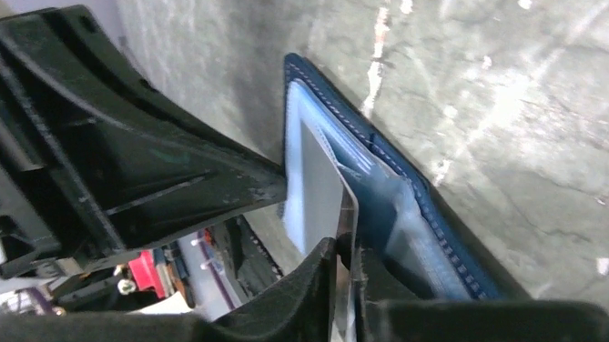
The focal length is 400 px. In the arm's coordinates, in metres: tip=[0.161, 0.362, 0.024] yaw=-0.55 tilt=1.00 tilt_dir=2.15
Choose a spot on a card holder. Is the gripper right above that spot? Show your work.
Card holder: pixel (403, 228)
Where the gripper would land: (348, 247)
Gap right in the picture ≈ 0.023 m
Gap up in the picture ≈ 0.019 m
Picture right, in the arm's axes = (cos(yaw), sin(yaw)) = (cos(-0.55), sin(-0.55)) = (0.853, -0.523)
Picture up, in the arm's axes = (-sin(yaw), cos(yaw)) = (0.523, 0.853)
Move = gap right × picture right + gap up × picture up = 0.023 × (0.853, -0.523) + 0.019 × (0.523, 0.853) = (0.030, 0.004) m
Target = tip + move = (0.161, 0.362) + (0.030, 0.004) = (0.191, 0.366) m
Distance to move = √(0.030² + 0.004²) = 0.030 m
Lined up (within 0.02 m)? 0.030 ≥ 0.02, so no
